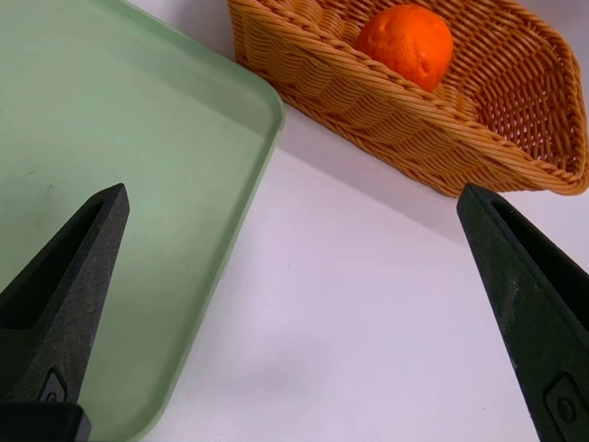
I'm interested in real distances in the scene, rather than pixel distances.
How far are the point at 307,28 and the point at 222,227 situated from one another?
0.130 meters

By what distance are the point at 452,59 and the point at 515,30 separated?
5.4cm

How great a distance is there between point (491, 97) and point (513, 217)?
367 mm

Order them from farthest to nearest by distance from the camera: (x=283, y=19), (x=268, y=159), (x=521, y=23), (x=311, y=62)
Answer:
(x=521, y=23) → (x=268, y=159) → (x=311, y=62) → (x=283, y=19)

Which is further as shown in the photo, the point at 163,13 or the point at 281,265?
the point at 163,13

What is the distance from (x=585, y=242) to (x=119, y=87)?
43.5 cm

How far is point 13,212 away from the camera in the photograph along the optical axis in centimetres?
22.0

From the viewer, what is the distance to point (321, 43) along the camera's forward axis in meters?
0.255

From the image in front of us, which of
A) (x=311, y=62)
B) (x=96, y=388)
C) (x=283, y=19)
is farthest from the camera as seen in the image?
(x=311, y=62)

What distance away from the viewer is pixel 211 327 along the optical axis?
243 millimetres

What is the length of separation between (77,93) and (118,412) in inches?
7.64

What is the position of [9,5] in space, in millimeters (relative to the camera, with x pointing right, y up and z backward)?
(-191, 145, -271)

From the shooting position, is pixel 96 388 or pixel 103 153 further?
pixel 103 153

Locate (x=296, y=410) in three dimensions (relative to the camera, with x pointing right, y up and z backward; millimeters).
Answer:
(0, -106, -244)

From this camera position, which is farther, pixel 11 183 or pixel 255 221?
pixel 255 221

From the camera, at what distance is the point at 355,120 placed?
329 millimetres

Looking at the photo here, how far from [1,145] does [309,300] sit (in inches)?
8.08

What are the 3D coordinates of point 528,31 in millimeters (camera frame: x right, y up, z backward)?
(205, 167, -398)

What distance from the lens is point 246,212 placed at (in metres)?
0.276

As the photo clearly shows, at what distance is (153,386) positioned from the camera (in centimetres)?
21.5

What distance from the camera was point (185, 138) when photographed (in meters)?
0.287

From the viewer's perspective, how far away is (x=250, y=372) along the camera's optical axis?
0.794 ft

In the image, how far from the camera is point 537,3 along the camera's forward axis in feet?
1.310
